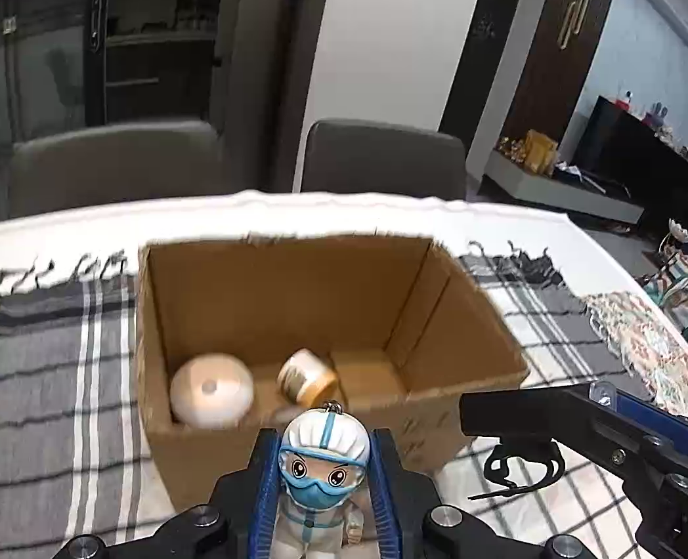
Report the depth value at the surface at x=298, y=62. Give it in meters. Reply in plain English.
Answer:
Relative to the camera, the surface at x=298, y=62 sits at a depth of 1.254 m.
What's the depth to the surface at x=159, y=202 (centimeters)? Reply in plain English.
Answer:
The surface at x=159, y=202 has a depth from the camera of 58.0 cm.
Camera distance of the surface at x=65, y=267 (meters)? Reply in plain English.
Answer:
Along the camera's viewing axis, the surface at x=65, y=267 is 0.427 m out.
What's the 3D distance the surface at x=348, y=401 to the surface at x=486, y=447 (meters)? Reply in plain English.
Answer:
The vector from the surface at x=348, y=401 to the surface at x=486, y=447 has a length of 0.147 m.
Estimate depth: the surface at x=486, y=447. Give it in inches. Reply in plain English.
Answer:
Seen from the camera, the surface at x=486, y=447 lies at a depth of 13.9 in.
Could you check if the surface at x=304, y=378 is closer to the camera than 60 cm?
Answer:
yes
